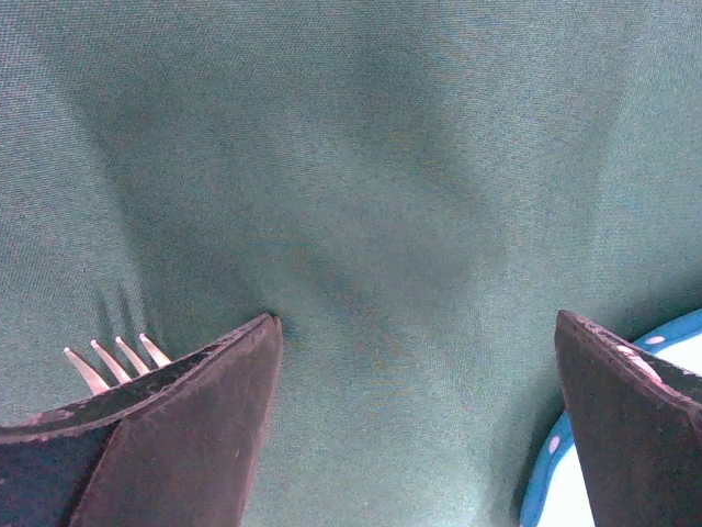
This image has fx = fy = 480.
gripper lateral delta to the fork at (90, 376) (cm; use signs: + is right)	-9.4
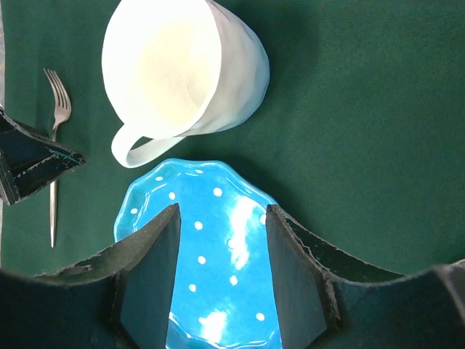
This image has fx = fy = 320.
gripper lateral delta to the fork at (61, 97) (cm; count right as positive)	-18.4
